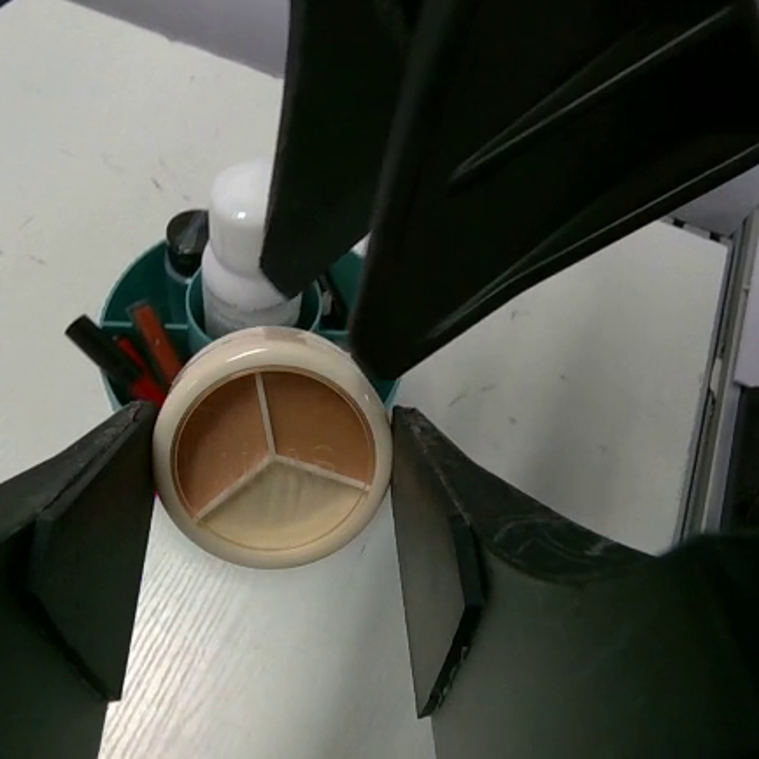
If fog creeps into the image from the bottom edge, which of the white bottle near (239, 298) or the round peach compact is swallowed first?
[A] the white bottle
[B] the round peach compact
[B]
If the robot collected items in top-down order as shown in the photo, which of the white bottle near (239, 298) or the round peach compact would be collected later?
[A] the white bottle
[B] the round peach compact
[B]
